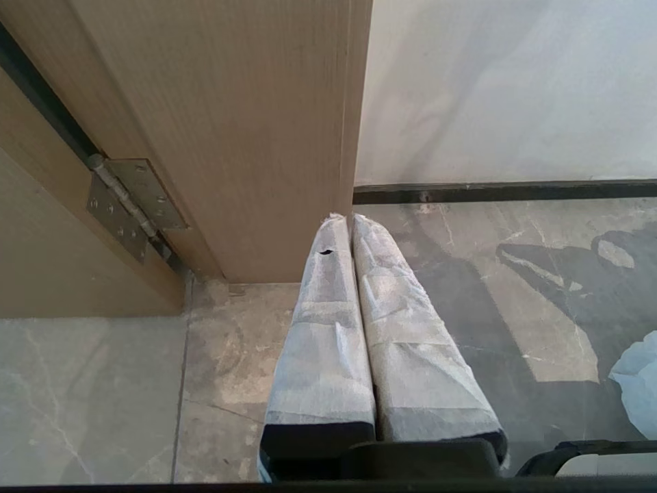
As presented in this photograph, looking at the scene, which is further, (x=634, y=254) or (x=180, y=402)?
(x=634, y=254)

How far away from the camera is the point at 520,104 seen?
0.603 meters

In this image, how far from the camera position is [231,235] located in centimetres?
57.4

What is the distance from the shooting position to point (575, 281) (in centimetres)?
75.1

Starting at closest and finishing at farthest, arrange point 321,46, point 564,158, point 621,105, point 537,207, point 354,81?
point 321,46
point 354,81
point 621,105
point 564,158
point 537,207

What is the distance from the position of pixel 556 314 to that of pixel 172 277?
0.604 meters

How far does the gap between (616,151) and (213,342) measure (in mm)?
694

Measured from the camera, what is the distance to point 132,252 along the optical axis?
52.1cm

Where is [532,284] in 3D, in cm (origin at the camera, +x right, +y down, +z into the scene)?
(33.4, 6.3, 74.7)

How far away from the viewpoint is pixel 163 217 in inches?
21.49

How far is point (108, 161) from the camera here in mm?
442

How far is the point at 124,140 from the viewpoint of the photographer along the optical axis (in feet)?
1.345

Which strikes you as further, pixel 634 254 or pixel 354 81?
pixel 634 254

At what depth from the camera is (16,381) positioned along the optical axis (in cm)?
65.3

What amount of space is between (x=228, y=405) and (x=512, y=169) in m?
0.585

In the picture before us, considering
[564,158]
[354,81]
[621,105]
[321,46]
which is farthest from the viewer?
[564,158]

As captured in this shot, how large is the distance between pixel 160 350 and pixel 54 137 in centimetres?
39.6

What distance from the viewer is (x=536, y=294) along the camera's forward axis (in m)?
0.740

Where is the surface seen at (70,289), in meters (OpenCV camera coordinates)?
(-0.338, 0.056, 0.569)

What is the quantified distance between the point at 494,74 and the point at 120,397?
675 mm

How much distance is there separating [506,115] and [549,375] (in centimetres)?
39.1

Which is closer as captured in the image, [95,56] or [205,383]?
[95,56]

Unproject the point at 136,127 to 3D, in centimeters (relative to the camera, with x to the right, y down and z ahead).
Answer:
(-17.1, -10.6, 39.2)
